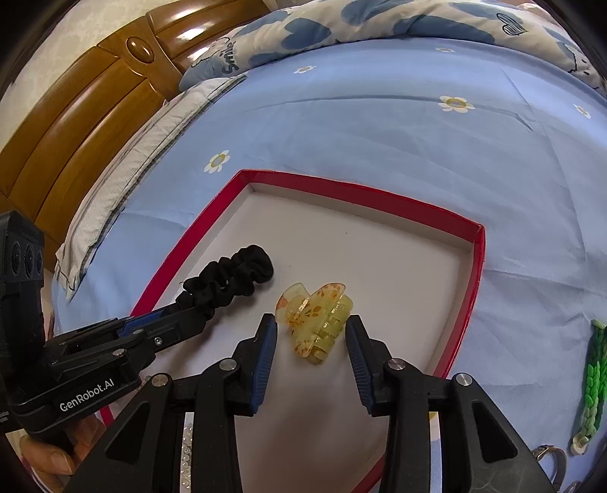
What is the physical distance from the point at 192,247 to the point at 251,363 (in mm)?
153

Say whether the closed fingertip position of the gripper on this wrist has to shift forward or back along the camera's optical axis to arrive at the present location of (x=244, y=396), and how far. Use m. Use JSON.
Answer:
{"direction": "back", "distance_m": 0.064}

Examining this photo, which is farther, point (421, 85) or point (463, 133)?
point (421, 85)

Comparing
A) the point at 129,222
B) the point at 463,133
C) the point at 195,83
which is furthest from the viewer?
the point at 195,83

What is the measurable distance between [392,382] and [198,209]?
0.838ft

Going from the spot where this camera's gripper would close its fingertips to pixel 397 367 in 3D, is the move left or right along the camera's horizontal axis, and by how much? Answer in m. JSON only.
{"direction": "right", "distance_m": 0.031}

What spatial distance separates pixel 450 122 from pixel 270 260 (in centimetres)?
22.6

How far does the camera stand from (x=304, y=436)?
0.343 feet

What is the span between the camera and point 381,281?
0.14m

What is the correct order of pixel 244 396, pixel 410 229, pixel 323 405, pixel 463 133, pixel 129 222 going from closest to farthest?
pixel 244 396, pixel 323 405, pixel 410 229, pixel 463 133, pixel 129 222

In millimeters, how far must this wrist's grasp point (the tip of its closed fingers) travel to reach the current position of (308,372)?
28

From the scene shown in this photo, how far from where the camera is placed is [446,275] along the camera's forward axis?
0.403 ft

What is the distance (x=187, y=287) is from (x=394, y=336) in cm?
14.1

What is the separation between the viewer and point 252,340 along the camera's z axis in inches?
3.69

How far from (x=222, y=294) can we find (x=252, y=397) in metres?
0.09

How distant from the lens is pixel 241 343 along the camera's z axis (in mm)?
92

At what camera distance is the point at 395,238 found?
14.6 cm

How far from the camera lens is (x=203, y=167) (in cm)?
29.6

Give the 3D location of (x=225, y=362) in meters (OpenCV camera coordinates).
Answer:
(-0.030, 0.038, 0.076)

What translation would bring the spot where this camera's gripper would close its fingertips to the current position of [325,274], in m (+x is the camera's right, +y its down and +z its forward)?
(0.010, -0.027, 0.022)

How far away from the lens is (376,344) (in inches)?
3.63

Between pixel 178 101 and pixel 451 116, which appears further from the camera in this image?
pixel 178 101

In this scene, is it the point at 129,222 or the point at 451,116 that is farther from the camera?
the point at 129,222

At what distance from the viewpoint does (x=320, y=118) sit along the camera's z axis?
24.9 cm

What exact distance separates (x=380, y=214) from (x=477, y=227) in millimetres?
67

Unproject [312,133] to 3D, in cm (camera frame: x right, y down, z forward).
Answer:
(0.4, -14.4, 23.8)

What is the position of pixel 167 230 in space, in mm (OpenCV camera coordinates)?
(-174, -37, 250)
